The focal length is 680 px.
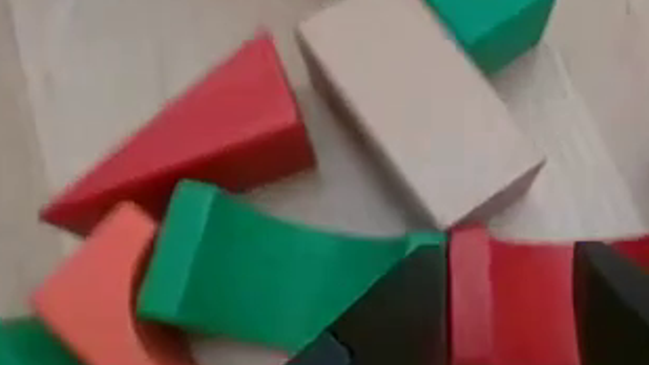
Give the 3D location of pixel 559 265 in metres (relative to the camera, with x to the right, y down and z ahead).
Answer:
(0.055, 0.020, 0.154)

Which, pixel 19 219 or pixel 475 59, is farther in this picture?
pixel 19 219

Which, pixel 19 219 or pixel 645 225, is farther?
pixel 19 219

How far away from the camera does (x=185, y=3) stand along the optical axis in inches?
7.90

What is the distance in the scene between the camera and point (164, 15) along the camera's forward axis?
201mm

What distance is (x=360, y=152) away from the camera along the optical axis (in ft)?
0.593

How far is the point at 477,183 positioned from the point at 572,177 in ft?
0.134

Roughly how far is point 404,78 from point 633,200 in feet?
0.228

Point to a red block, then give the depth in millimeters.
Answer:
(509, 296), 150 millimeters

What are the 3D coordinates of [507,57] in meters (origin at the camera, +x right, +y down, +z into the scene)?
(0.049, -0.034, 0.176)

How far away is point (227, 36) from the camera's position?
0.196 meters

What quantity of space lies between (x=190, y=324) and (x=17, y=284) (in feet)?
0.198

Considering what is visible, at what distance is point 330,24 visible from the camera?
0.525 ft

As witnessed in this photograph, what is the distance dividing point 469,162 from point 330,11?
49 mm

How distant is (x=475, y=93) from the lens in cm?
15.0

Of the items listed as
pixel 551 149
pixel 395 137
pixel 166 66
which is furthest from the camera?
pixel 166 66

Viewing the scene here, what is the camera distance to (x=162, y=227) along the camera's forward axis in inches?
5.99

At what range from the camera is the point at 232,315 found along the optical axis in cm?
15.3
